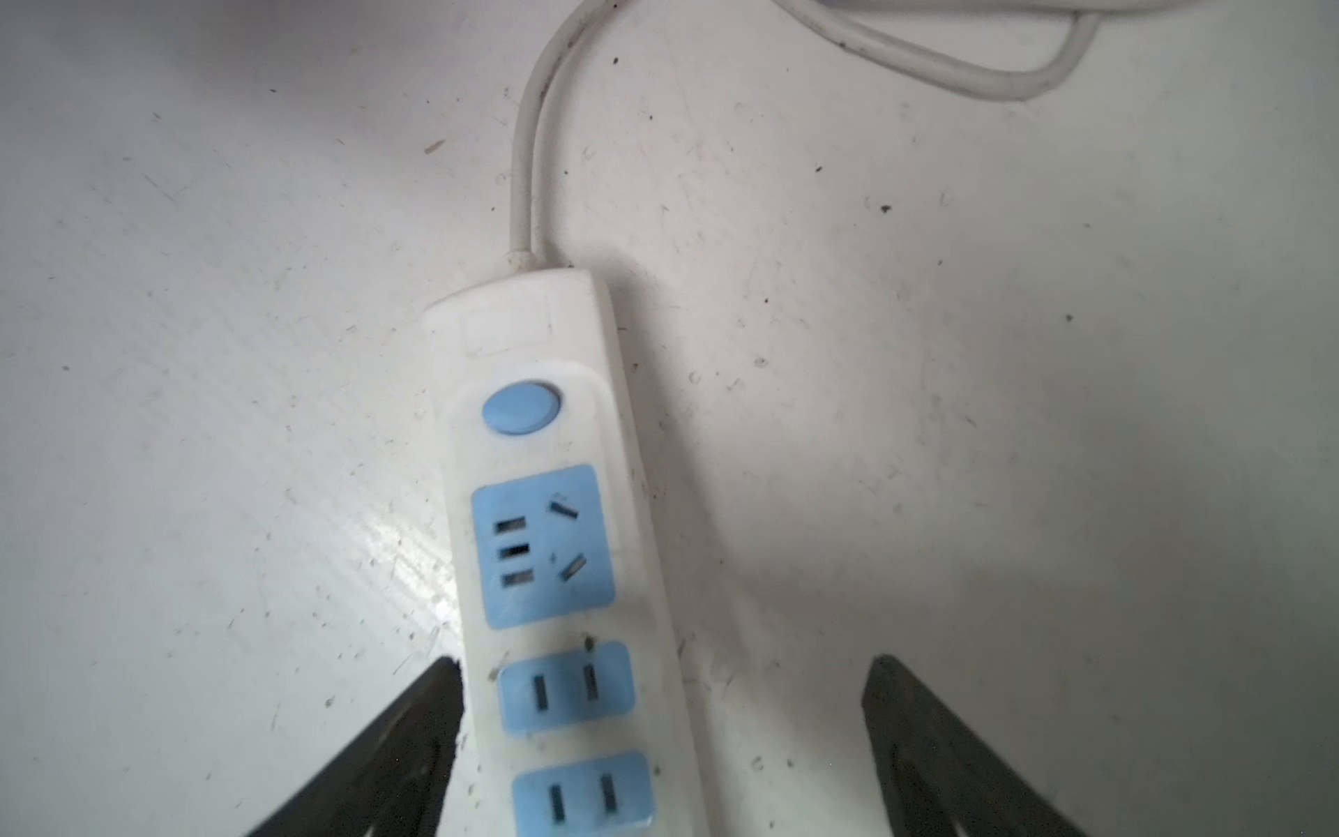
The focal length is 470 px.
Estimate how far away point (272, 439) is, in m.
0.16
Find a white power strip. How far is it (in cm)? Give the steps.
Pixel: (579, 710)
Endpoints: (457, 583), (656, 546)
Size in the image = √((656 − 457)² + (583 − 546)²) = 202 px
True size ≈ 5.3 cm
Depth = focal length × true size ÷ size in the image = 470 × 5.3 ÷ 202 = 12.3 cm
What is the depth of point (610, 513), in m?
0.12
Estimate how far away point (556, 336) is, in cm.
12.7
